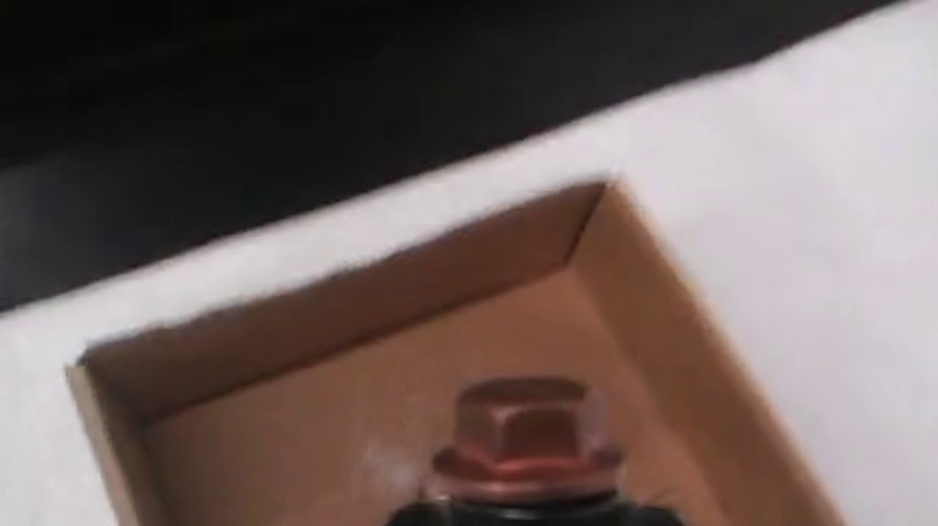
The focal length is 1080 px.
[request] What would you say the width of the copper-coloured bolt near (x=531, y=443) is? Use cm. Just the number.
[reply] 1.6
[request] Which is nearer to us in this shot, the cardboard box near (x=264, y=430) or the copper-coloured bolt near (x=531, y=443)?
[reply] copper-coloured bolt
